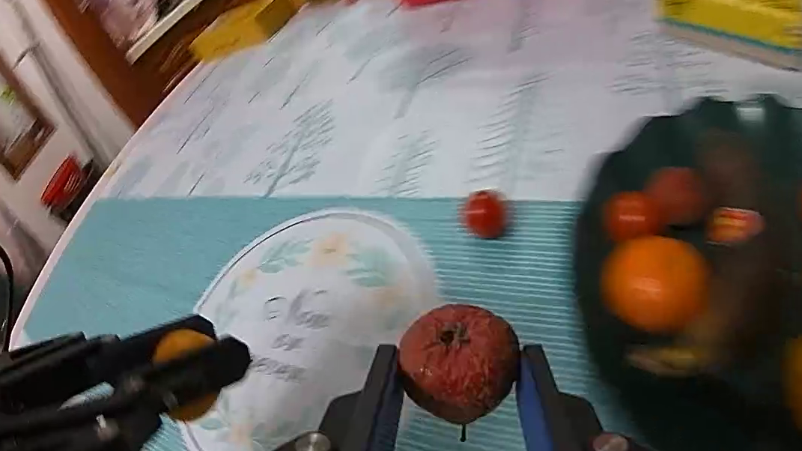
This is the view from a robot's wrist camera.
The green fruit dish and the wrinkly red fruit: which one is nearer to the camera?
wrinkly red fruit
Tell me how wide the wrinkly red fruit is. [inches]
1.2
